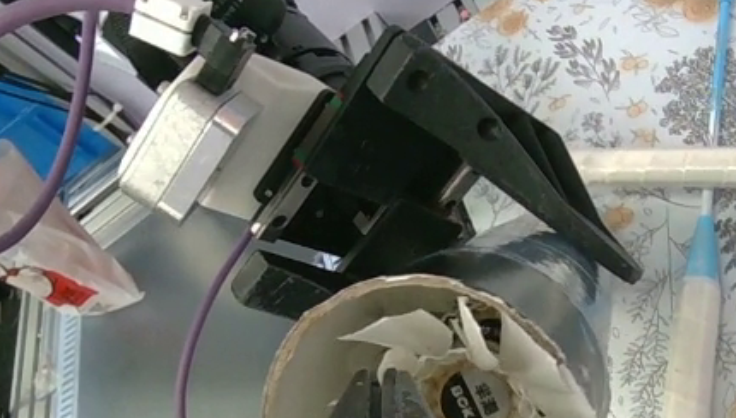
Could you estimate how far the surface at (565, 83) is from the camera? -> Maybe 61.7 cm.
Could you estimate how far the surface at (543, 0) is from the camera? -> Maybe 68.6 cm.
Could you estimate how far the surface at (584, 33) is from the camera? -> Maybe 63.4 cm.
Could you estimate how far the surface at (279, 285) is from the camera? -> Maybe 27.4 cm.
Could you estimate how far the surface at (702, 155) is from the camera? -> Maybe 47.2 cm.
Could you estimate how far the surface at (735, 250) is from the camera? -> Maybe 46.1 cm.
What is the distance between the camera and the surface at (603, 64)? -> It's about 60.5 cm away.
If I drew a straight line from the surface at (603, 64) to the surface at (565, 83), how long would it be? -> Estimated: 3.2 cm.
